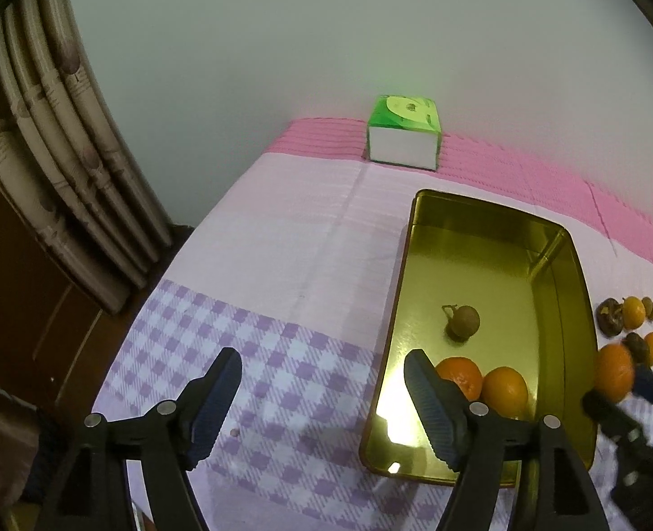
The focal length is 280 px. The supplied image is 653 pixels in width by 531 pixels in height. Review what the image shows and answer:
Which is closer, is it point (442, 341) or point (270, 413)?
point (270, 413)

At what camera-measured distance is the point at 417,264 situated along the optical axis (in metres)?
0.25

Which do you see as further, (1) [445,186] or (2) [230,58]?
(2) [230,58]

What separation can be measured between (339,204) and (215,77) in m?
0.43

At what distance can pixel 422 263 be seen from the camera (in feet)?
0.82

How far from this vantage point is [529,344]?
0.19m

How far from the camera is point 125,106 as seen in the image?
1.810ft

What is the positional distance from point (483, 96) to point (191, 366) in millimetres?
524

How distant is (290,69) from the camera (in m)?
0.40

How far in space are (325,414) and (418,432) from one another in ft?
0.23

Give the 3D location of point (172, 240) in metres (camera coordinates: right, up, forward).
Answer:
(-0.635, 0.109, 1.015)

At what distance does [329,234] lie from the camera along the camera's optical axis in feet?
0.93

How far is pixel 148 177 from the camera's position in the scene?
0.80 metres

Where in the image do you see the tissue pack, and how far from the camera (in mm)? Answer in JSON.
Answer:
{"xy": [404, 132], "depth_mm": 312}

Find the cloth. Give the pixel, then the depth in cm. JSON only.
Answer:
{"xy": [275, 253], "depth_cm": 27.3}

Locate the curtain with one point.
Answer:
[64,153]

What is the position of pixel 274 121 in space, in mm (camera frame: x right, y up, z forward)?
(-105, 297, 506)

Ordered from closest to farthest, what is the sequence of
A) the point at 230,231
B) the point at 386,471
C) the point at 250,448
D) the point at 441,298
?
the point at 386,471, the point at 250,448, the point at 441,298, the point at 230,231

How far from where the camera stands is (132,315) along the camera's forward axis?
870 millimetres

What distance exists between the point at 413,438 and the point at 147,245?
3.493ft
